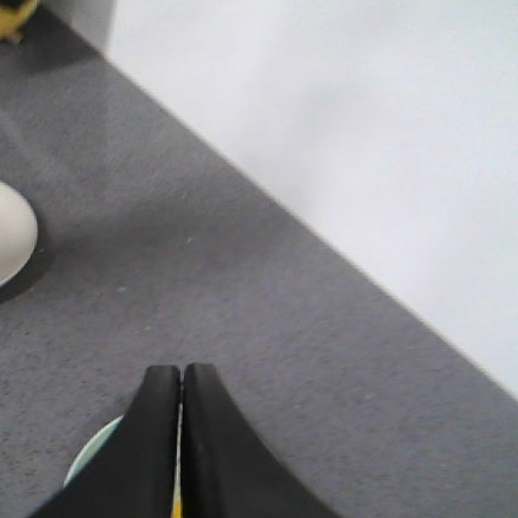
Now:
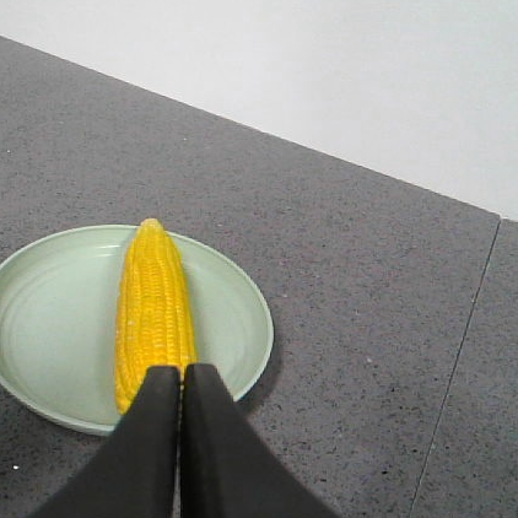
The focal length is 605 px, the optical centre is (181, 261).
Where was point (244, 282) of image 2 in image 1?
hidden
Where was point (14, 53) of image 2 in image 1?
[170, 134]
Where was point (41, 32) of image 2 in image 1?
[198, 118]
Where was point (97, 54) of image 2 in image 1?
[243, 155]
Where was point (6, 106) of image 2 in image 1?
[147, 208]
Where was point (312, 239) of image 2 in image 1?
[377, 448]
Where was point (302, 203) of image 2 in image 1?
[383, 394]
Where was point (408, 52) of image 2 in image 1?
out of view
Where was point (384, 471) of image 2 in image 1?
out of view
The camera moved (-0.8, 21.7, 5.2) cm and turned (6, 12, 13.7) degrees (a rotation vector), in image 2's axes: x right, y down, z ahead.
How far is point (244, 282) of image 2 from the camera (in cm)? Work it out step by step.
In image 1: hidden, so can't triangulate
Estimated depth ≈ 43.2 cm
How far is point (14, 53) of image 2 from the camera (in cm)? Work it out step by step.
In image 1: (170, 134)
Lens distortion: small
With the camera's turn undone = (170, 134) rotated by (-6, -12, -13.7) degrees = (20, 217)
Disparity in y = 217 - 53 = 164 px
Pixels from centre = 217 - 261 = -44 px
Depth = (focal length · move down - pixels from centre · move ahead) / disparity = (605 · 21.7 - (-44) · 5.2) / 164 = (13128.5 - (-228.8)) / 164 = 13357.3 / 164 = 81.4 cm
